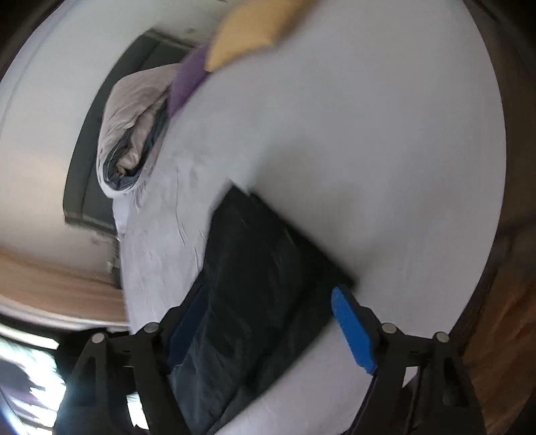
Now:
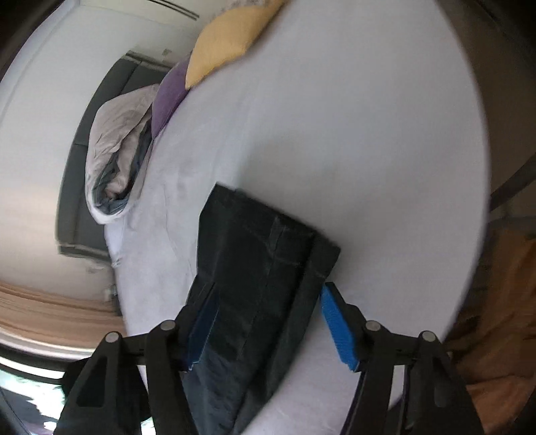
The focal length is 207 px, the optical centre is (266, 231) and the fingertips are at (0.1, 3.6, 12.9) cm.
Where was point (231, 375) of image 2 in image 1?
[226, 370]
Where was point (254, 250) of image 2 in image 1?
[261, 256]
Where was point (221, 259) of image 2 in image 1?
[228, 262]
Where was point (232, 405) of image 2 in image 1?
[223, 397]
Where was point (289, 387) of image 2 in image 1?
[279, 387]
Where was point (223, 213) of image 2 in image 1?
[234, 216]
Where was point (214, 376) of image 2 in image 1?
[209, 369]
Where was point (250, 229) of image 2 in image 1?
[259, 236]
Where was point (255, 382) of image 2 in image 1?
[248, 380]
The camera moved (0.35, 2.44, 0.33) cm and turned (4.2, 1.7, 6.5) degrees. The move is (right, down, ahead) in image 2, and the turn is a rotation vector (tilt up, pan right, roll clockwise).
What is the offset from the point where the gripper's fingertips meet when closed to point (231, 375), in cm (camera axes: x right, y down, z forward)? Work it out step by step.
Match in image 1: (226, 370)
Lens distortion: too large to triangulate
Depth: about 18.0 cm
Right of the camera: about -3.8 cm
Down from the camera: about 15.6 cm
From the fingertips = (right, down, depth) - fingertips = (-3.8, 15.6, 18.0) - (0.1, 3.6, 12.9) = (-3.9, 12.0, 5.1) cm
Would the fingertips close on that exact spot? no
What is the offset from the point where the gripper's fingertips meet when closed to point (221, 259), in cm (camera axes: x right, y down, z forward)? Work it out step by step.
Match in image 1: (228, 262)
Lens distortion: small
With the camera's turn undone = (228, 262) rotated by (-4.2, -1.7, -6.5) degrees = (226, 282)
Disparity in y = 282 - 259 = 23 px
Pixels from centre = 282 - 231 = 51 px
Depth = (focal length * move down - pixels from centre * move ahead) / disparity = (207 * 2.44 - 51 * 0.33) / 23 = (505.08 - 16.83) / 23 = 488.25 / 23 = 21.2 cm
Right of the camera = (x - centre x) * depth / focal length = (221 - 266) * 21.2 / 207 = -4.6 cm
Down from the camera = (y - centre y) * depth / focal length = (259 - 231) * 21.2 / 207 = 2.9 cm
From the fingertips = (right, down, depth) - fingertips = (-4.6, 2.9, 21.2) - (0.1, 3.6, 12.9) = (-4.7, -0.7, 8.3) cm
Would the fingertips close on that exact spot? no
